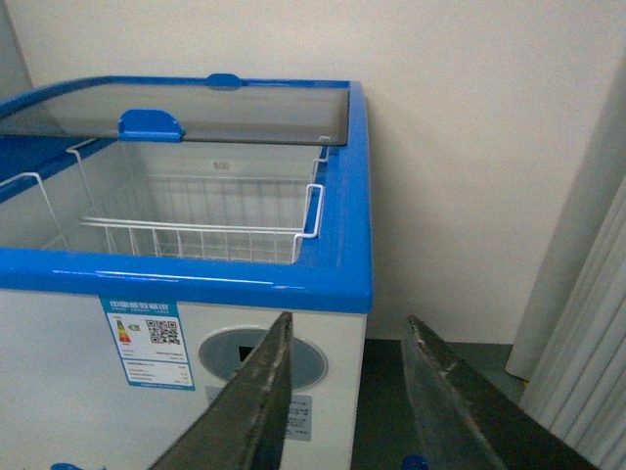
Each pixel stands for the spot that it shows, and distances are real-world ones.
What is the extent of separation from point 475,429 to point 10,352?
45.4 centimetres

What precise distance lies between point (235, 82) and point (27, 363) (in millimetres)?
586

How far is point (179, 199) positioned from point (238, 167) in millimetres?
158

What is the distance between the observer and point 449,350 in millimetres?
79

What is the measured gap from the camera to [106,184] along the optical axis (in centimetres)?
72.3

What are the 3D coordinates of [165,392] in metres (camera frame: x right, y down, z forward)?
(-0.145, 0.149, 0.380)

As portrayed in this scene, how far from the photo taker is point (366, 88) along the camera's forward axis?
79.4 centimetres

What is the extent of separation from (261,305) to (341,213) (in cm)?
12.4

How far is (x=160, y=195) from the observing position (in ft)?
2.79

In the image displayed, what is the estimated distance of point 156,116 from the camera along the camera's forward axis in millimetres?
492

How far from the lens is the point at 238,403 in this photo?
67 millimetres

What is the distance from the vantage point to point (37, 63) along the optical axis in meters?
0.83

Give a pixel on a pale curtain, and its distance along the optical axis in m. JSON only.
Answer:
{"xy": [588, 323], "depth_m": 0.748}

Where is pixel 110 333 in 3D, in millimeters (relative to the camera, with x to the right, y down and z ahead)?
(-182, 84, 346)

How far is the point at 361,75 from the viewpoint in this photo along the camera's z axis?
2.566ft

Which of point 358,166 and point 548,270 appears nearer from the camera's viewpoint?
point 358,166

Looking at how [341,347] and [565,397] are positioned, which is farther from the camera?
[565,397]

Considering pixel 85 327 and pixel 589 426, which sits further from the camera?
pixel 589 426
